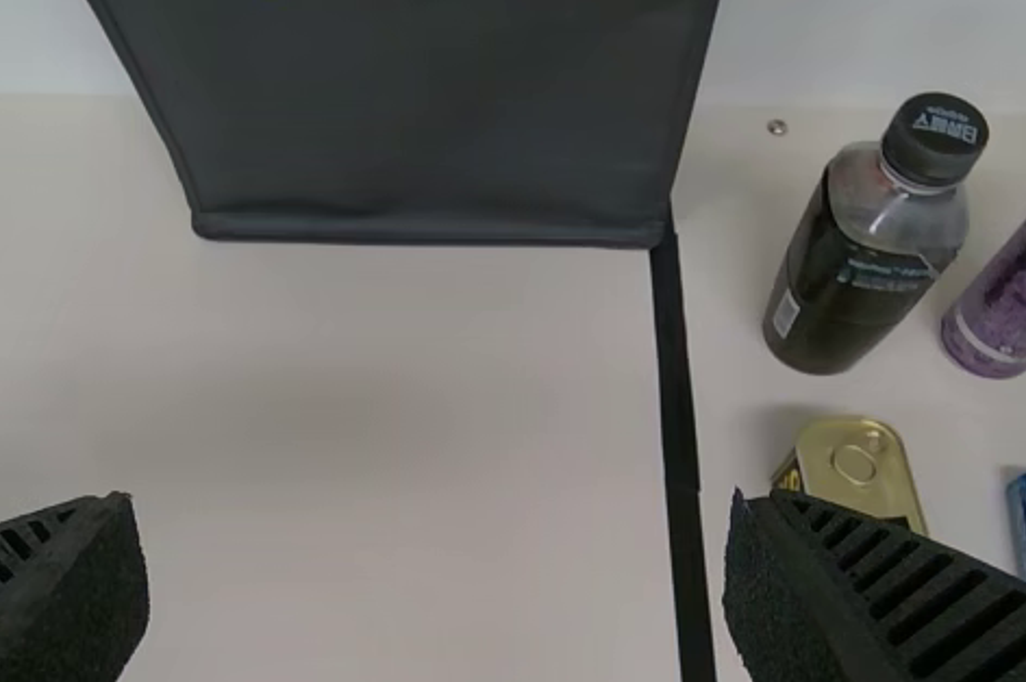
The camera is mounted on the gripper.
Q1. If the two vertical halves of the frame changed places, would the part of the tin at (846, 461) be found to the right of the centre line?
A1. No.

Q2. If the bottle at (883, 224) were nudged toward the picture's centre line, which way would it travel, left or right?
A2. Left.

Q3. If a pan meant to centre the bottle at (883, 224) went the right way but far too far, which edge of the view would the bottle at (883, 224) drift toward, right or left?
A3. Left.

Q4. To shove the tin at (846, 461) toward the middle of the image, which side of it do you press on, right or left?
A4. Right.

